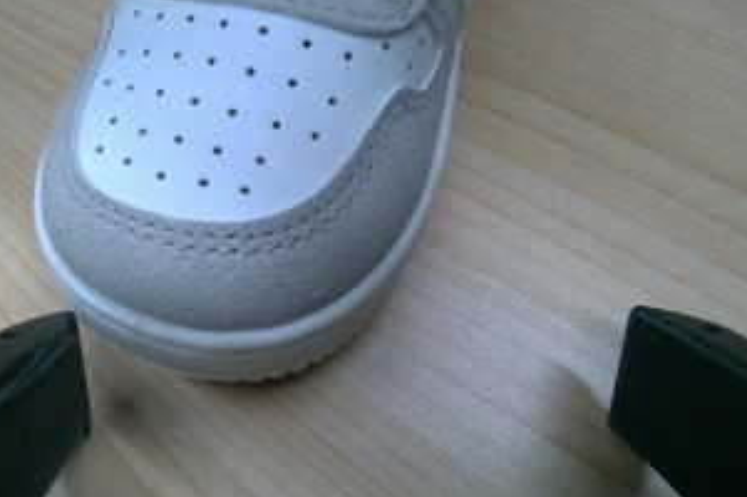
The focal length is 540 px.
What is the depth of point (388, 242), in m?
0.091
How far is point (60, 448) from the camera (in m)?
0.076
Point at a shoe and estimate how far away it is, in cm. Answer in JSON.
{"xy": [239, 175], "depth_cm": 8.3}
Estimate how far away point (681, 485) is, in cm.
7.5
